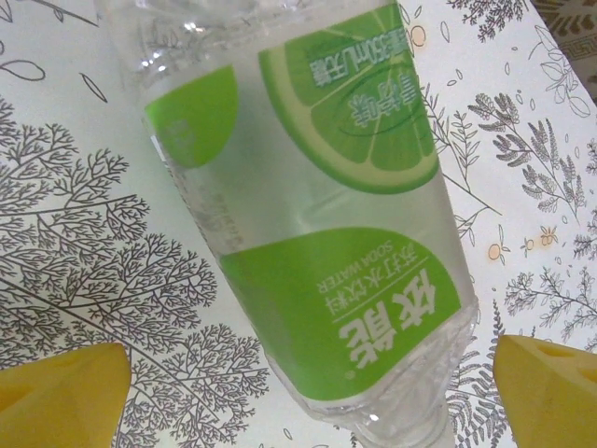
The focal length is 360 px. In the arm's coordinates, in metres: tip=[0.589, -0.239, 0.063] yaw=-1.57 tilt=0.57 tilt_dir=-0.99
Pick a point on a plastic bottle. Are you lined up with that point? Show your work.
Plastic bottle: at (284, 109)
Going straight down, the gripper lands at: (255, 308)
Offset right in the picture ≈ -0.014 m, ignoring height (the point only appears right of the landing spot because of the viewpoint)
Offset up in the picture ≈ 0.058 m
Picture right, in the arm's axes = (cos(yaw), sin(yaw)) = (cos(-1.57), sin(-1.57)) = (0.001, -1.000)
Picture up, in the arm's axes = (-sin(yaw), cos(yaw)) = (1.000, 0.001)
Move = offset right × picture right + offset up × picture up = -0.014 × (0.001, -1.000) + 0.058 × (1.000, 0.001) = (0.058, 0.014) m
Goal = tip + move = (0.589, -0.239) + (0.058, 0.014) = (0.647, -0.225) m
Length of the move = √(0.058² + 0.014²) = 0.060 m
Lined up (within 0.02 m)? 0.060 ≥ 0.02, so no
